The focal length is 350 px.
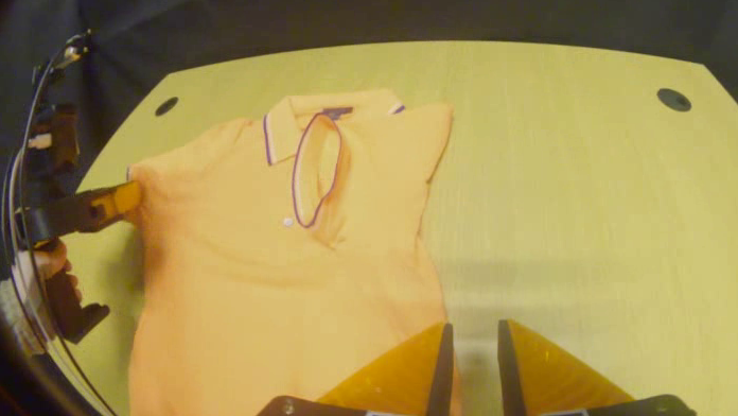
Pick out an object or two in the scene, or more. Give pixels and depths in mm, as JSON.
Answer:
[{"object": "shirt", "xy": [271, 267], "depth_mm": 287}, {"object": "table", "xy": [621, 214], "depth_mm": 230}]

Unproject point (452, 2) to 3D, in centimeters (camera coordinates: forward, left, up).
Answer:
(40.6, -10.0, 34.3)

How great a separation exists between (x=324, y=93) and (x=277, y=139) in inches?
4.46

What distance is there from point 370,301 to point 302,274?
0.065m

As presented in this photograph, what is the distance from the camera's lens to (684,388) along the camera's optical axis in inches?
5.03

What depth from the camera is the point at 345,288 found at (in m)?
0.259

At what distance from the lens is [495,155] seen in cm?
31.0

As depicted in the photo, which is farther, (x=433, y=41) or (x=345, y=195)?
(x=433, y=41)

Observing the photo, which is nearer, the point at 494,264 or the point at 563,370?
the point at 563,370

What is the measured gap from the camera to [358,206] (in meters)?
0.303

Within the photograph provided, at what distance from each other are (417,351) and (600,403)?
0.237ft

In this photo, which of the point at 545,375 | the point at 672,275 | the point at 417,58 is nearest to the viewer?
the point at 545,375

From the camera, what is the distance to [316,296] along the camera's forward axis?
0.856ft

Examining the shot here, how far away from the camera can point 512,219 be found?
0.857 ft

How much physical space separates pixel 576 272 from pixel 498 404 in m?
0.127

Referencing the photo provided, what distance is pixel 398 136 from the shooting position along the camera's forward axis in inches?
13.63

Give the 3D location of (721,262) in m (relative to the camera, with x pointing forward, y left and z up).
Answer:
(0.166, -0.286, -0.065)

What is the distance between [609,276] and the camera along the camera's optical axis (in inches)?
8.05
